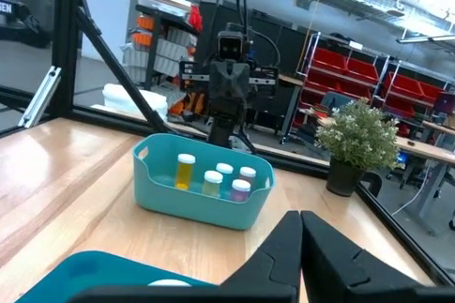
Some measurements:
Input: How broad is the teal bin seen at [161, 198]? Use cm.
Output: 18.0
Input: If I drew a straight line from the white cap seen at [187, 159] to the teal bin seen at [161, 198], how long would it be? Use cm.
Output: 8.9
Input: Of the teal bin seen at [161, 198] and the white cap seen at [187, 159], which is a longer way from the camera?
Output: white cap
